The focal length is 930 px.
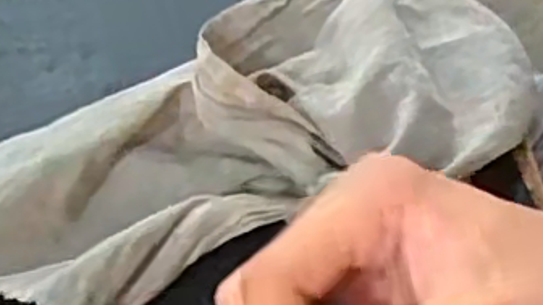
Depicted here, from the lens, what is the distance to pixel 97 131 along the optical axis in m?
0.321

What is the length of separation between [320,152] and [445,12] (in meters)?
0.077

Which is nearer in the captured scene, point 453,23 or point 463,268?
point 463,268

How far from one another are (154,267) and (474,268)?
0.112 m

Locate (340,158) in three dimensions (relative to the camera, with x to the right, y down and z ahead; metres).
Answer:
(0.024, 0.002, 0.316)

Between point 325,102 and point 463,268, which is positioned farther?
point 325,102

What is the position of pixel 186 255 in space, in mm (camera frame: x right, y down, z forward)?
(-27, 34, 302)

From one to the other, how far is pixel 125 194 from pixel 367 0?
111 mm

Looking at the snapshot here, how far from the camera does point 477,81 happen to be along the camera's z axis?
1.061 ft

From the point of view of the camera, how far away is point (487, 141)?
1.004 feet

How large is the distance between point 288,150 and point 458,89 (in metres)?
0.064

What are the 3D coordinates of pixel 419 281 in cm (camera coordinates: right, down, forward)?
(3.7, 3.3, 23.1)

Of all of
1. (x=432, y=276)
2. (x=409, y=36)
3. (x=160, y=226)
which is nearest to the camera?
(x=432, y=276)

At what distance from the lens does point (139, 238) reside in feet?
0.978

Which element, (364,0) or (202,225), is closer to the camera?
(202,225)

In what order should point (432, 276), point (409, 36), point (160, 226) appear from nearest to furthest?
point (432, 276)
point (160, 226)
point (409, 36)

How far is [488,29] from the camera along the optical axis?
1.107 feet

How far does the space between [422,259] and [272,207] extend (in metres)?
0.079

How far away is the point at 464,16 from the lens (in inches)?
13.48

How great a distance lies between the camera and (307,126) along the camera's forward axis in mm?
311

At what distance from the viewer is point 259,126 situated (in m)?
0.313

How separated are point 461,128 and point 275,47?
2.97 inches

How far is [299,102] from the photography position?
31.6cm
